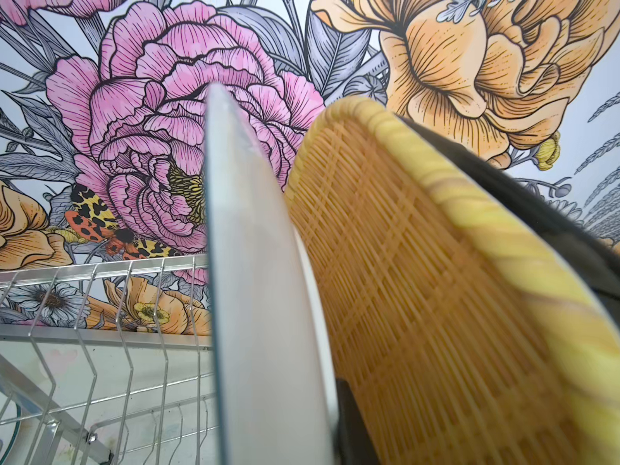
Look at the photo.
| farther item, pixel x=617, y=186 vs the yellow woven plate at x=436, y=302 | pixel x=617, y=186 |
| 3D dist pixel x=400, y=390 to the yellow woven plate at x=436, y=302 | 1.7 in |
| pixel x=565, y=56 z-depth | 10.7 in |
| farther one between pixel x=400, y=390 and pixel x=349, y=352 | pixel x=349, y=352 |
